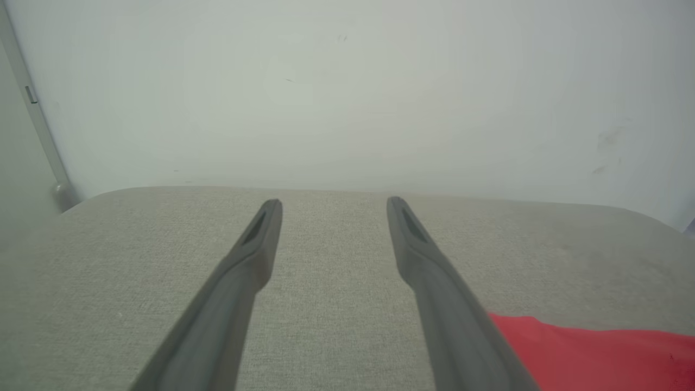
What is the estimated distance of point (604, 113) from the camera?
0.648 meters

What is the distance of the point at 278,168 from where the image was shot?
0.654 meters

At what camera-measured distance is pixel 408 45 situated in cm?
55.4

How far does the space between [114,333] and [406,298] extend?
10.06 inches

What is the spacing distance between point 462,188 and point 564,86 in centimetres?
33.4

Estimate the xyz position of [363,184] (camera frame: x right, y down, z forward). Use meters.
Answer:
(0.043, -0.002, 0.688)

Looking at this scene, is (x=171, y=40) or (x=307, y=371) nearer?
(x=307, y=371)

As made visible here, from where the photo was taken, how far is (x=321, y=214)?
0.392 meters

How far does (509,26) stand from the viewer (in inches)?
21.63

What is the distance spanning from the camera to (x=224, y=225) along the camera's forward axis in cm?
34.8

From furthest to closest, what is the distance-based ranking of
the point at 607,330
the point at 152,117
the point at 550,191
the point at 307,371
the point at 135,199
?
the point at 550,191 > the point at 152,117 > the point at 135,199 > the point at 607,330 > the point at 307,371

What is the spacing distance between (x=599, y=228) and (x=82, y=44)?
1.034 m

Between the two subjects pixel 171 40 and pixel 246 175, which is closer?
pixel 171 40

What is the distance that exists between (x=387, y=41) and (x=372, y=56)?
1.65 inches

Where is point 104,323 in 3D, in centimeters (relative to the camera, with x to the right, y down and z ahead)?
(-20.4, 11.6, 21.2)

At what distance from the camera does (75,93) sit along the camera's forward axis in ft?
1.800

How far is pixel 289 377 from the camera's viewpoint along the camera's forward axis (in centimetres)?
19.2

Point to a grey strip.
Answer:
(38,125)
